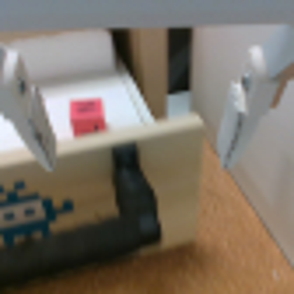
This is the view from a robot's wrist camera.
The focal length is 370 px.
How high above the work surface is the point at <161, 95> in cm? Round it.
~7 cm.
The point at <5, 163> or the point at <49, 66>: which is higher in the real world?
The point at <5, 163>.
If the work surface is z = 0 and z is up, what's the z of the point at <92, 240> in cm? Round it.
~17 cm.
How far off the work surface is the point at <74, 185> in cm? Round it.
~15 cm.
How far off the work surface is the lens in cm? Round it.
~40 cm.
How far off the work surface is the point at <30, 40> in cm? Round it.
~17 cm.
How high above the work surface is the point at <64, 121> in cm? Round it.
~12 cm.
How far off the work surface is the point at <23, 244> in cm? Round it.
~16 cm.
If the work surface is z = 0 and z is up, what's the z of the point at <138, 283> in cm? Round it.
~0 cm.
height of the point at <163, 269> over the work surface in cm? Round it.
~0 cm.
